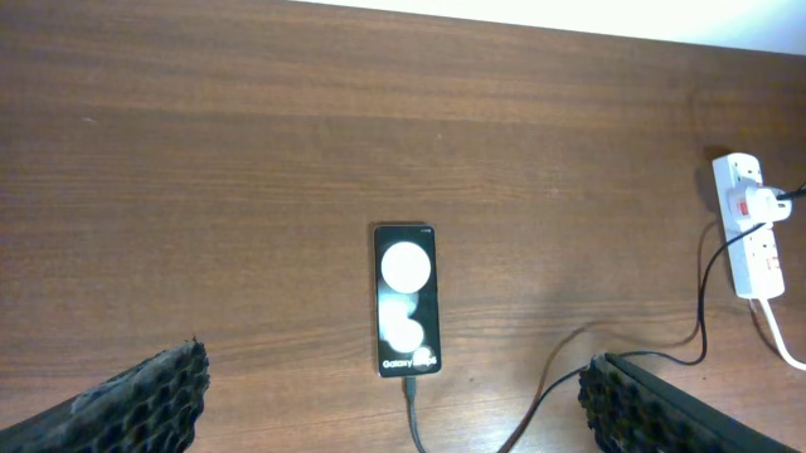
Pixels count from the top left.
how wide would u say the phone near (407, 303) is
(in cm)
6.9 cm

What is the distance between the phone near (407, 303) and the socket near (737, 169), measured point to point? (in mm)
525 mm

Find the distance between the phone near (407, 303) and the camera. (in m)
0.455 m

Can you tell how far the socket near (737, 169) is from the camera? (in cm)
58.6 cm

